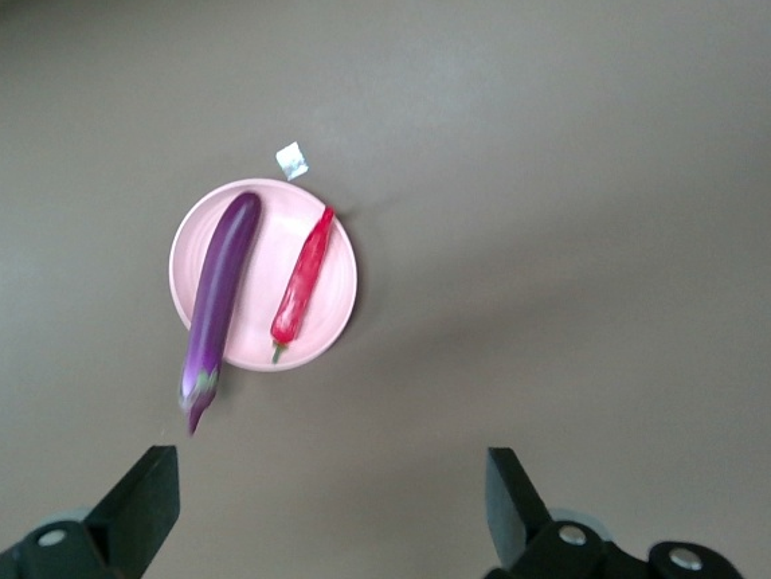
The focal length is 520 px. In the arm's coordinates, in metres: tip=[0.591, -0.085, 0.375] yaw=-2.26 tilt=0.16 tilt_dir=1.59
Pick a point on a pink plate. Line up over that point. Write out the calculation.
Pink plate: at (292, 210)
Going straight down, the gripper lands at: (401, 252)
Error right in the picture ~ -0.110 m
Error up in the picture ~ 0.045 m
Picture right, in the arm's axes = (cos(yaw), sin(yaw)) = (cos(-2.26), sin(-2.26)) = (-0.636, -0.772)
Picture up, in the arm's axes = (-sin(yaw), cos(yaw)) = (0.772, -0.636)
Move = error right * picture right + error up * picture up = -0.110 * (-0.636, -0.772) + 0.045 * (0.772, -0.636) = (0.105, 0.056) m
New position = tip + move = (0.591, -0.085) + (0.105, 0.056) = (0.696, -0.029) m
Length of the move = sqrt(0.105**2 + 0.056**2) = 0.119 m
Lined up already (within 0.02 m)? 0.119 >= 0.02, so no
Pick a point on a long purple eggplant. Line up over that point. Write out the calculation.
Long purple eggplant: at (233, 237)
Going straight down, the gripper lands at: (401, 252)
Error right in the picture ~ -0.163 m
Error up in the picture ~ 0.023 m
Picture right, in the arm's axes = (cos(yaw), sin(yaw)) = (cos(-2.26), sin(-2.26)) = (-0.636, -0.772)
Picture up, in the arm's axes = (-sin(yaw), cos(yaw)) = (0.772, -0.636)
Move = error right * picture right + error up * picture up = -0.163 * (-0.636, -0.772) + 0.023 * (0.772, -0.636) = (0.121, 0.111) m
New position = tip + move = (0.591, -0.085) + (0.121, 0.111) = (0.712, 0.026) m
Length of the move = sqrt(0.121**2 + 0.111**2) = 0.164 m
Lined up already (within 0.02 m)? 0.164 >= 0.02, so no
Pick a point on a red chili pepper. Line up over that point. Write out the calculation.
Red chili pepper: at (301, 284)
Going straight down, the gripper lands at: (401, 252)
Error right in the picture ~ -0.099 m
Error up in the picture ~ -0.027 m
Picture right, in the arm's axes = (cos(yaw), sin(yaw)) = (cos(-2.26), sin(-2.26)) = (-0.636, -0.772)
Picture up, in the arm's axes = (-sin(yaw), cos(yaw)) = (0.772, -0.636)
Move = error right * picture right + error up * picture up = -0.099 * (-0.636, -0.772) + (-0.027) * (0.772, -0.636) = (0.042, 0.094) m
New position = tip + move = (0.591, -0.085) + (0.042, 0.094) = (0.633, 0.009) m
Length of the move = sqrt(0.042**2 + 0.094**2) = 0.103 m
Lined up already (within 0.02 m)? 0.103 >= 0.02, so no
